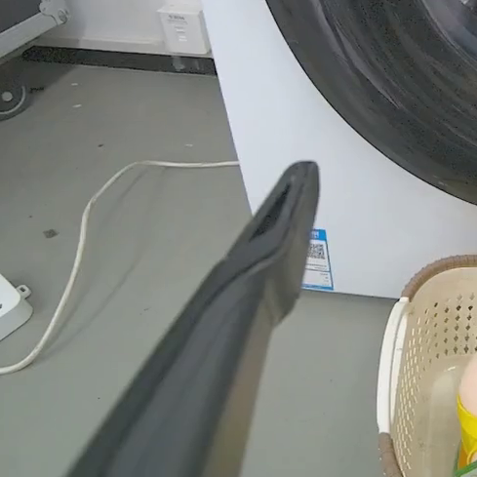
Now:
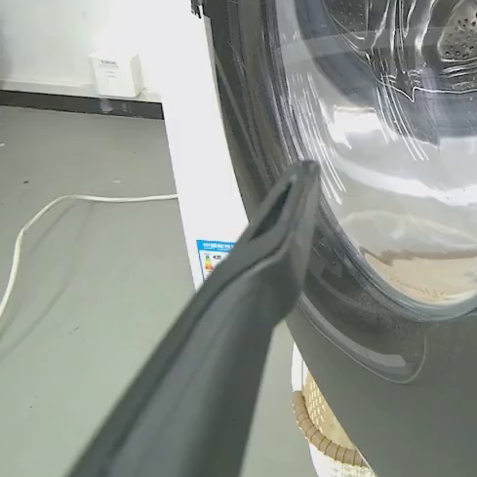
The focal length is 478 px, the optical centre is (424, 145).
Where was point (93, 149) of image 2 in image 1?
[165, 110]
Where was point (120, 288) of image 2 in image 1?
[191, 265]
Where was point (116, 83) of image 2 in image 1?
[186, 39]
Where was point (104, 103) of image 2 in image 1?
[177, 61]
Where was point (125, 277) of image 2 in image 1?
[196, 253]
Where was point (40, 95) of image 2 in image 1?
[114, 53]
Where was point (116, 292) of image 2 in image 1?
[187, 269]
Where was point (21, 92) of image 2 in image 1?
[96, 50]
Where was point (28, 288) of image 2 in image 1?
[100, 262]
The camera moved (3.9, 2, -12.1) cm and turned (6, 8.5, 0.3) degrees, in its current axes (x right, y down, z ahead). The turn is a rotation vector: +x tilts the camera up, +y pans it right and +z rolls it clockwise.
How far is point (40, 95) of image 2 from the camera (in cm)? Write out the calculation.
In image 1: (114, 53)
Lens distortion: too large to triangulate
Estimated depth ~ 111.0 cm
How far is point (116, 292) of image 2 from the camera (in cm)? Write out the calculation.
In image 1: (187, 269)
Lens distortion: small
Without the rotation = (187, 269) rotated by (-6, -8.5, -0.3) degrees = (81, 340)
Parallax in y = 340 - 292 = 48 px
Pixels from centre = 340 - 145 = 195 px
Depth = (focal length * move down - pixels from centre * move ahead) / parallax = (478 * 2 - 195 * (-12.1)) / 48 = (956 - (-2359.5)) / 48 = 3315.5 / 48 = 69.1 cm
